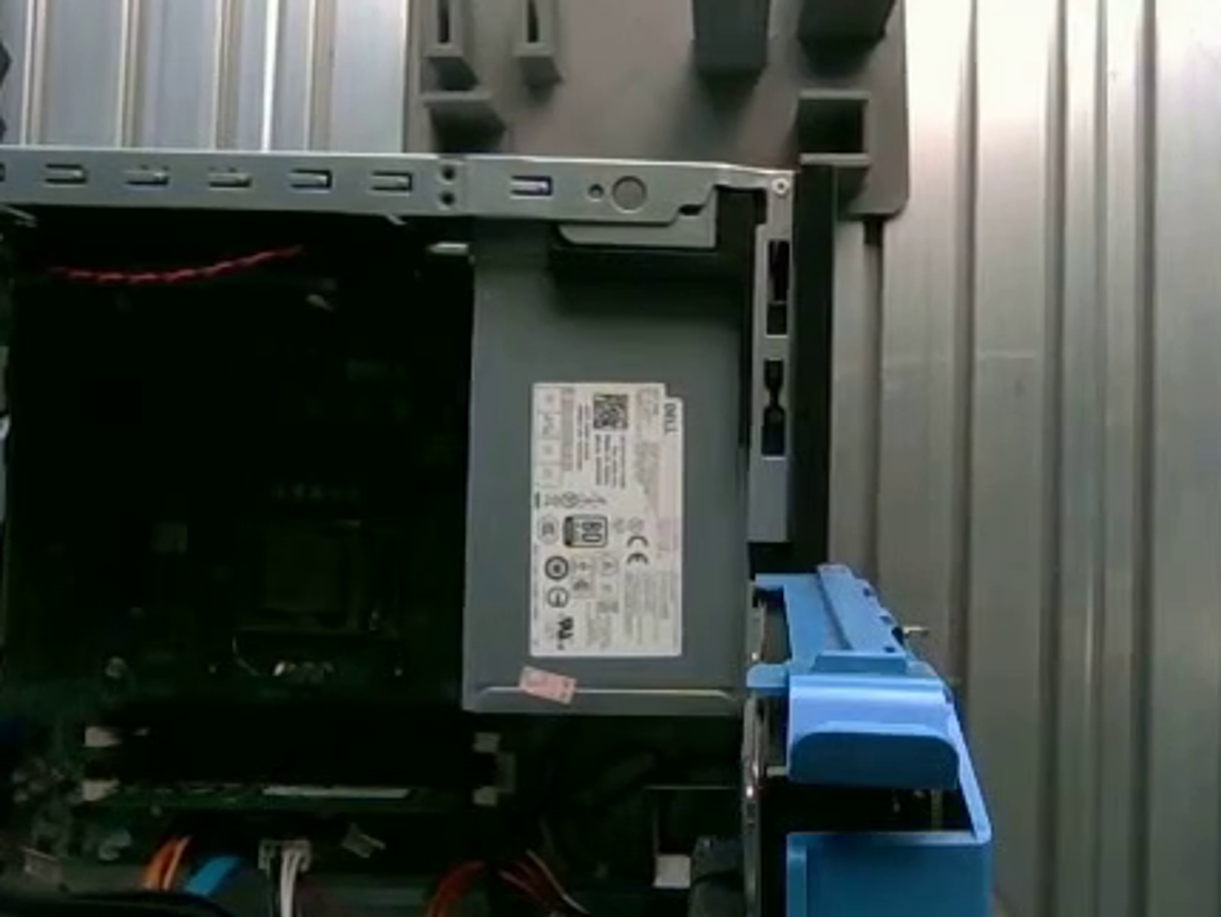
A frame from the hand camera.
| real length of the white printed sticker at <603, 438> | 8 cm |
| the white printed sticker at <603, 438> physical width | 4 cm |
